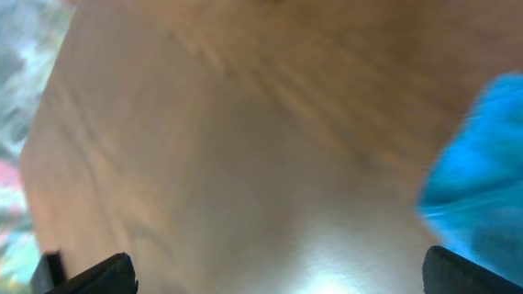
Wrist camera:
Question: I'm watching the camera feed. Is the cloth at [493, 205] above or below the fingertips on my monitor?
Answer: Above

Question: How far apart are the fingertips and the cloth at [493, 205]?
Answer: Roughly 0.128 metres

